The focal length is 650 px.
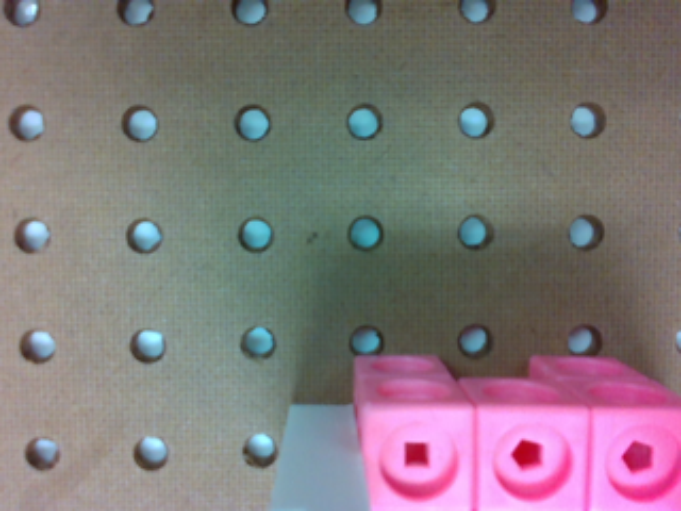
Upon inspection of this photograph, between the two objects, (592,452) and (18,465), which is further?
(18,465)

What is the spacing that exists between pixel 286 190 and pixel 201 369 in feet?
0.15

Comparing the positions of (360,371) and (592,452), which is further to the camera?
(360,371)

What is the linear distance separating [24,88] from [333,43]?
6.9 cm

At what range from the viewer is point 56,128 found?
14.7cm

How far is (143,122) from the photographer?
14.8 cm

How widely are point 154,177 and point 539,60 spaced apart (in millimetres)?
91

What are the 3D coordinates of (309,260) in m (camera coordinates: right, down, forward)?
(-0.007, 0.002, 0.150)

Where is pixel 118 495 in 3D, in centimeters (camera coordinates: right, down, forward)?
(-5.2, 5.6, 15.2)

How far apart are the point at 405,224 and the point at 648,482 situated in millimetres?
70

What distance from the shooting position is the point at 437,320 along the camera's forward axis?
0.496 feet

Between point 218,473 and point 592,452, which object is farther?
point 218,473

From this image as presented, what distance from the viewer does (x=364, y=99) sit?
0.15m

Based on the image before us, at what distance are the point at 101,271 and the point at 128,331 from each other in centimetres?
1.5

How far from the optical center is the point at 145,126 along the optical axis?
0.15m

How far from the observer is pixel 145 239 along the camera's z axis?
0.15 meters

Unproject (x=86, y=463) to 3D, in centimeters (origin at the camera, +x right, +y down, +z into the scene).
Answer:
(-5.9, 4.8, 15.2)

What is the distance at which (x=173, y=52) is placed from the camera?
146 millimetres

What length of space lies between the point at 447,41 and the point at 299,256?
0.194ft

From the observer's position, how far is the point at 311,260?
150 millimetres

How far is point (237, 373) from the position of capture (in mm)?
151
